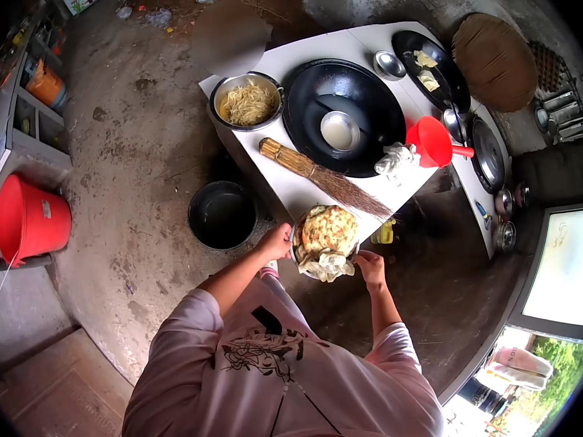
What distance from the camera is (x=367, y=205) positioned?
59.9 cm

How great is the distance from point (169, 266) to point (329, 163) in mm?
1064

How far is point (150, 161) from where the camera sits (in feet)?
3.847

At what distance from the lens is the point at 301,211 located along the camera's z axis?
0.598m

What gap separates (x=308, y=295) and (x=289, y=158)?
3.251ft

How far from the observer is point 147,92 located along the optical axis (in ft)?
3.731

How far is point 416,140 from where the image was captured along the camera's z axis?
0.584 metres

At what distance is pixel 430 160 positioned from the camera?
595 millimetres

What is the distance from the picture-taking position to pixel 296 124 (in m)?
0.602

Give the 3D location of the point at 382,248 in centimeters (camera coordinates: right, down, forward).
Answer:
(64.6, 21.2, 147.7)

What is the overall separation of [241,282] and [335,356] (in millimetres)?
207

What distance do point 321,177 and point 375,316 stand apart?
364mm

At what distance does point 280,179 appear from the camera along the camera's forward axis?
592 mm

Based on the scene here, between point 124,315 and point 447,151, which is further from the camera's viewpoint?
point 124,315

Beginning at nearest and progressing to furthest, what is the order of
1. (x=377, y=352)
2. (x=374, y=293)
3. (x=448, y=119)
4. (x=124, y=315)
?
(x=377, y=352) < (x=374, y=293) < (x=448, y=119) < (x=124, y=315)

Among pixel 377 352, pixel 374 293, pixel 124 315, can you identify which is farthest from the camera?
pixel 124 315

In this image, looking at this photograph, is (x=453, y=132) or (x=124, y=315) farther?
(x=124, y=315)

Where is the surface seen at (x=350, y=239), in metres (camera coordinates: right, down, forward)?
(0.142, 0.050, 0.521)

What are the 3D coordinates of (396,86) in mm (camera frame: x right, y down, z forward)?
(403, -494, 670)

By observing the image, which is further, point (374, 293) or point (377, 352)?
point (374, 293)

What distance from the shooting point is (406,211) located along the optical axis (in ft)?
4.654

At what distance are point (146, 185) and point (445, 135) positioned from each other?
5.081ft

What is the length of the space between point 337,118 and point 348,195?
276mm
